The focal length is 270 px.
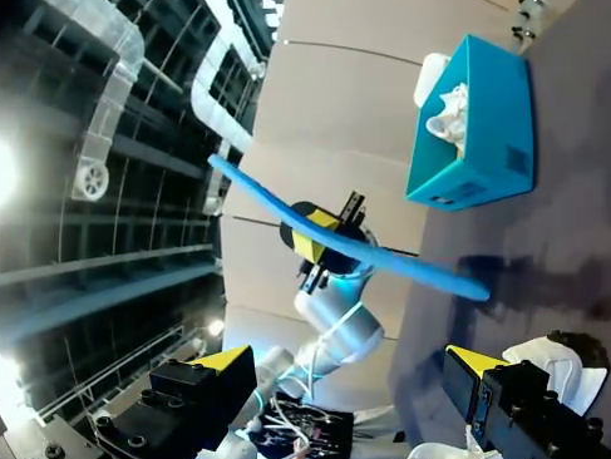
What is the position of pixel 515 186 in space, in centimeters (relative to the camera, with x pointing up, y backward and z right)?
(8.2, -32.9, 33.6)

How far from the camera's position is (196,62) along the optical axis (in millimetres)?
3980

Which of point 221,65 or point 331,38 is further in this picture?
point 221,65

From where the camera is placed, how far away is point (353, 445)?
1202 millimetres

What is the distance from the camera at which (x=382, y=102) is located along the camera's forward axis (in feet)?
5.584

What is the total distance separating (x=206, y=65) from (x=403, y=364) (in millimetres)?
5487

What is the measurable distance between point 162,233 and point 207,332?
2.710 meters

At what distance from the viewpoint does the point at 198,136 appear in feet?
17.487

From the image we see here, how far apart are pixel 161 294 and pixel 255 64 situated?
550.6 cm

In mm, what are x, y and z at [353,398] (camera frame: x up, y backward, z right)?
(-1401, -1850, 352)

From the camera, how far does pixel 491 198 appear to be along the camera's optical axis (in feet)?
1.399

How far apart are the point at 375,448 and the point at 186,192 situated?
5.719 m

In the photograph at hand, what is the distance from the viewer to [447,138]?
22.90 inches

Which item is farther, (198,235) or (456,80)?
(198,235)

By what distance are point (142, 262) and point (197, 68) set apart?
3.849m

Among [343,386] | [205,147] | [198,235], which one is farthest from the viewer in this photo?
[198,235]

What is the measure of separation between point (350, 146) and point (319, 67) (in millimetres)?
672

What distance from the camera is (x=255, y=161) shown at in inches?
74.01

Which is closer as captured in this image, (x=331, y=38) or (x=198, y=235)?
(x=331, y=38)

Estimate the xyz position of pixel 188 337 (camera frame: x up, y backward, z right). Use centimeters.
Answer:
(-256.1, -571.6, -299.8)

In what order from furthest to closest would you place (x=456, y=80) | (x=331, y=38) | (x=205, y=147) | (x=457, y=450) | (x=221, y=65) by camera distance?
(x=205, y=147) → (x=221, y=65) → (x=331, y=38) → (x=456, y=80) → (x=457, y=450)

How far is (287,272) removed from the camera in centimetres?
184.6

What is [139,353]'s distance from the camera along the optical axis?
4217 millimetres
